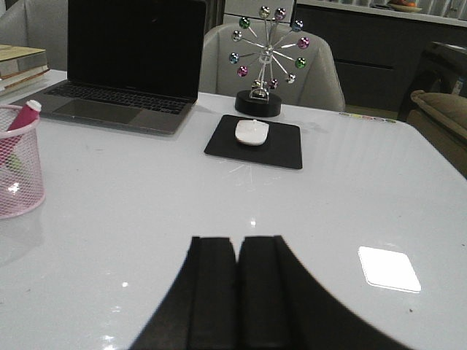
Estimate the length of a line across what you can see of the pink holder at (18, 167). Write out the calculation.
Physical size ≈ 11.7 cm
Edges: (22, 106), (22, 214)
Size in the image = 214 - 106 = 108 px
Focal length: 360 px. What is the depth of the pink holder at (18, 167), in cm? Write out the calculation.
Distance from the camera = focal length * physical size / size in the image = 360 * 11.7 / 108 = 39.0 cm
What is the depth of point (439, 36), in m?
3.19
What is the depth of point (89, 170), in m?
0.50
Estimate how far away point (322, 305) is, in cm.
7.9
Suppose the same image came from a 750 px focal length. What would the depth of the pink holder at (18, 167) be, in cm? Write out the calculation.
Distance from the camera = focal length * physical size / size in the image = 750 * 11.7 / 108 = 81.2 cm
